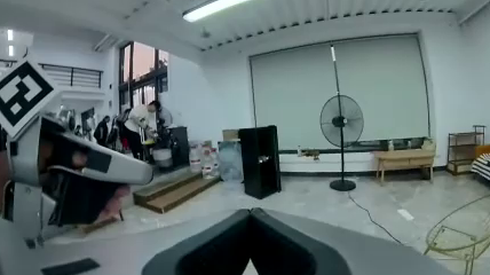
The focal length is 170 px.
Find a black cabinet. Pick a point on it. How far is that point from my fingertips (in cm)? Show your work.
Where the fingertips would meet: at (239, 206), depth ≈ 10.7 cm
Black cabinet: at (258, 160), depth ≈ 238.6 cm
Ahead = object depth − fingertip depth = 238.6 − 10.7 = 227.9 cm
Right of the fingertips ≈ 11.8 cm
Down from the fingertips ≈ 44.8 cm
Total distance = √(ahead² + right² + down²) = √(227.9² + 11.8² + 44.8²) = 232.6 cm
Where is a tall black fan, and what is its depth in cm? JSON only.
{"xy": [340, 122], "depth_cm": 246.1}
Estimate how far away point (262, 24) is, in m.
3.029
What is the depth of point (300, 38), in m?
3.134
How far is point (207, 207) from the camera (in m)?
2.258
